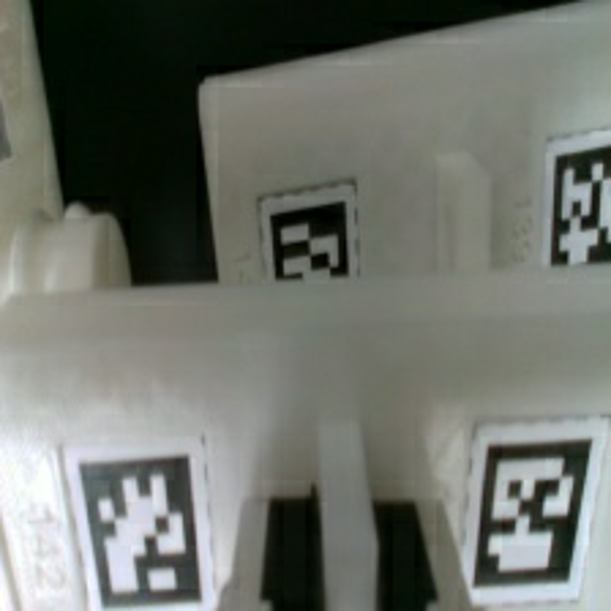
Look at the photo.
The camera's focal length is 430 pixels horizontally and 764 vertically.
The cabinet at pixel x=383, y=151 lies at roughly 11.1 centimeters from the camera.
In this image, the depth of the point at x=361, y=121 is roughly 11.0 centimeters.
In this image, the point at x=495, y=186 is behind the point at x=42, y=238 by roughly 2.1 centimeters.
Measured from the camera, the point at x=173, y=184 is 12.4 centimeters away.
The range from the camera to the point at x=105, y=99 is 11.8 centimeters.
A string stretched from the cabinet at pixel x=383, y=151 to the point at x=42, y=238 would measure 8.0 centimeters.
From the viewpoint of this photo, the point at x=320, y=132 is 11.1 centimeters away.
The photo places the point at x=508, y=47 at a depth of 10.7 centimeters.
